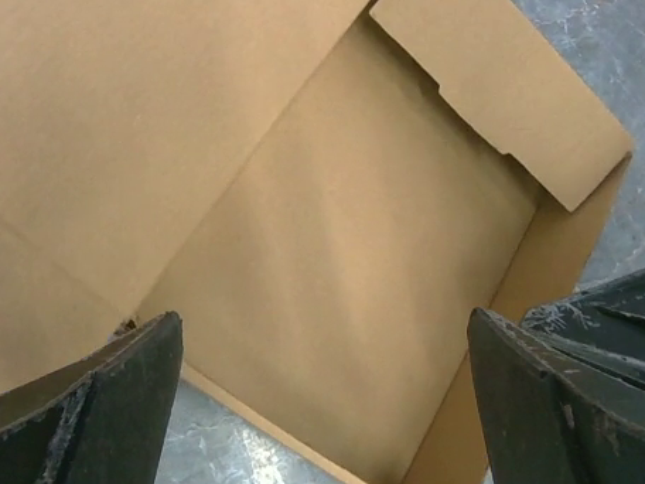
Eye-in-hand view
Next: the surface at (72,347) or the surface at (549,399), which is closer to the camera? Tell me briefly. The surface at (549,399), I think.
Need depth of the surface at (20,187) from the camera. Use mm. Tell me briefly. Close to 179 mm.
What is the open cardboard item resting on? It is resting on a mottled grey surface.
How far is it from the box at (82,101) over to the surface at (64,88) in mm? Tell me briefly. That's roughly 7 mm.
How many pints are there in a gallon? Eight pints
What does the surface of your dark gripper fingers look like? They are black with pale scuffs and scratches along their edges.
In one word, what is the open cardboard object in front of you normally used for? Packaging
